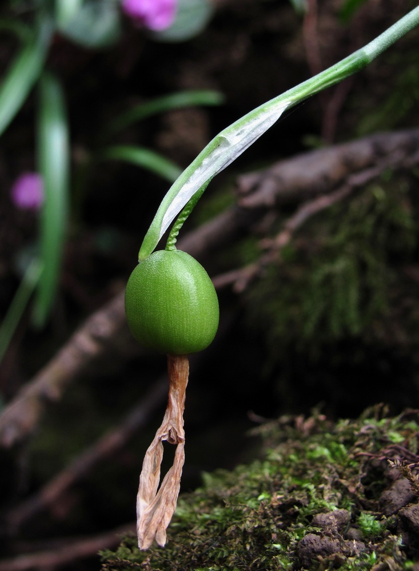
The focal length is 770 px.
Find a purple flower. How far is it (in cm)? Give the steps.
Location: (28, 191)
Opposite edges: (24, 208), (31, 172)
Apparent span = √((31 − 24)² + (208 − 172)²) = 37 px
Real span ≈ 1.1 cm
Distance = focal length × real span / apparent span = 770 × 1.1 / 37 = 22.9 cm
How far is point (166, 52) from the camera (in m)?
0.237
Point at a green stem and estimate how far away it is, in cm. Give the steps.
Location: (183, 218)
Opposite edges: (165, 249), (208, 180)
Apparent span = √((208 − 165)² + (249 − 180)²) = 81 px
Real span ≈ 1.1 cm
Distance = focal length × real span / apparent span = 770 × 1.1 / 81 = 10.5 cm
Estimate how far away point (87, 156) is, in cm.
23.2
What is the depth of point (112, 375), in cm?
22.9
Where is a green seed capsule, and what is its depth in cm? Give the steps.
Location: (172, 303)
Opposite edges: (154, 252), (188, 353)
Apparent span = √((188 − 154)² + (353 − 252)²) = 107 px
Real span ≈ 1.4 cm
Distance = focal length × real span / apparent span = 770 × 1.4 / 107 = 10.1 cm
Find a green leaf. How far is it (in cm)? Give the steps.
Location: (52, 191)
Opposite edges: (40, 326), (54, 76)
Apparent span = √((54 − 40)² + (326 − 76)²) = 250 px
Real span ≈ 6.4 cm
Distance = focal length × real span / apparent span = 770 × 6.4 / 250 = 19.7 cm
